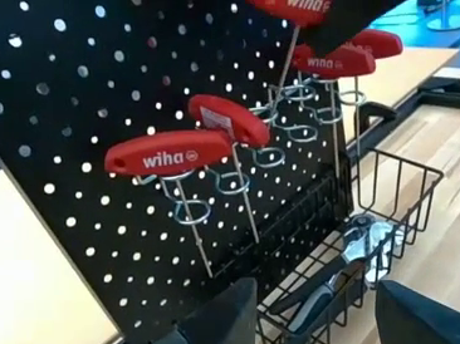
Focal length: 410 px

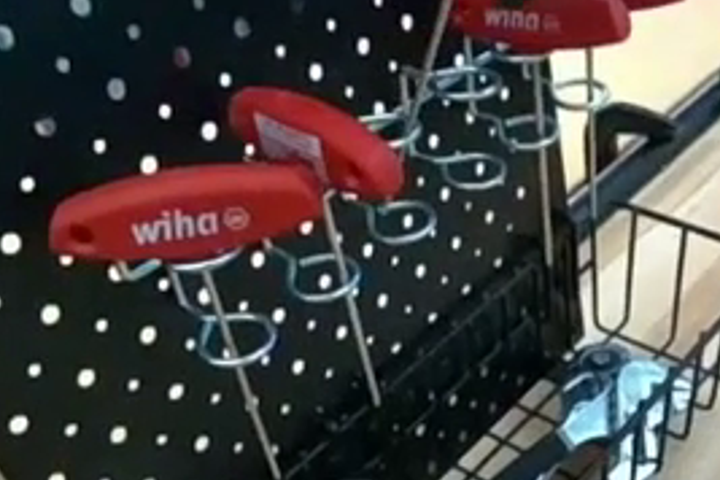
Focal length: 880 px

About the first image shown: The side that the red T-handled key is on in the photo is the right.
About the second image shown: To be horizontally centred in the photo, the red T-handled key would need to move left.
